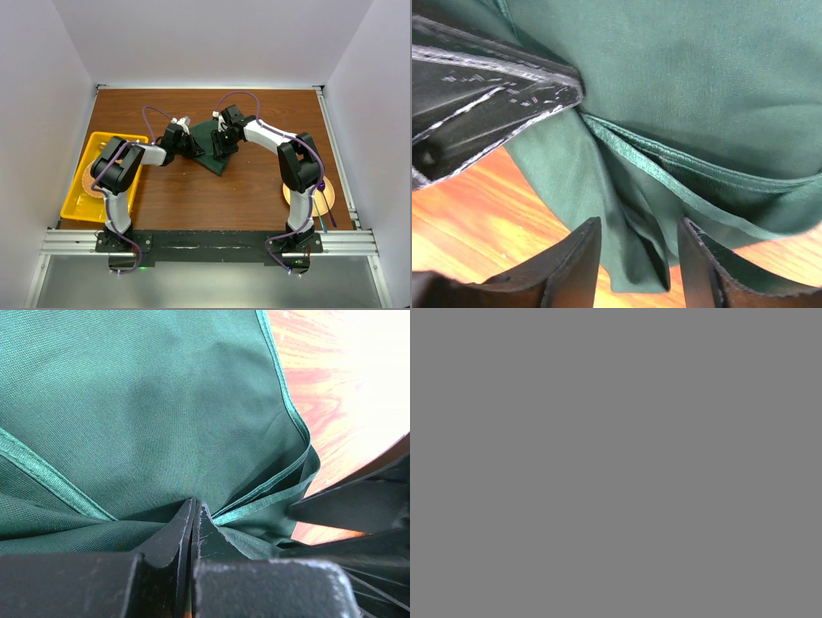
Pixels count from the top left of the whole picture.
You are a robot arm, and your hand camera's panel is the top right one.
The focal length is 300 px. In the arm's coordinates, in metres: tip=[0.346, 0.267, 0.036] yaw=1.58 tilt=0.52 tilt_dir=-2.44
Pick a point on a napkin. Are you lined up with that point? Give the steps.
Napkin: pixel (636, 250)
Where the gripper would land: (647, 209)
Gap right in the image: about -0.004 m
Gap up in the image: about -0.027 m
Image right, in the arm's axes = (cos(yaw), sin(yaw)) = (cos(1.58), sin(1.58)) = (-0.009, 1.000)
Image up, in the arm's axes = (-sin(yaw), cos(yaw)) = (-1.000, -0.009)
Move = gap right * image right + gap up * image up = -0.004 * (-0.009, 1.000) + (-0.027) * (-1.000, -0.009) = (0.027, -0.004) m
New position = tip + move = (0.346, 0.267) + (0.027, -0.004) = (0.373, 0.263) m
Distance to move = sqrt(0.027^2 + (-0.004)^2) = 0.027 m
Lined up (within 0.02 m)? 0.027 >= 0.02, so no
